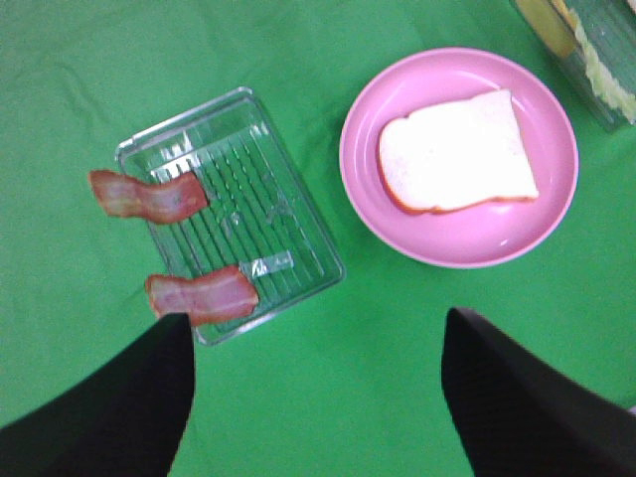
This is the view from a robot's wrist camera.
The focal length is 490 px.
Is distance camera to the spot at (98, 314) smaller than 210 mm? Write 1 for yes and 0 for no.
0
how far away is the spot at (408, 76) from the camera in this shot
about 467 mm
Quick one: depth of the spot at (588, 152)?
about 469 mm
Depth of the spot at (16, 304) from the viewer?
about 455 mm
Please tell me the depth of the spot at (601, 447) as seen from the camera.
about 64 mm
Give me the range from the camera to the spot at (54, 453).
about 64 mm
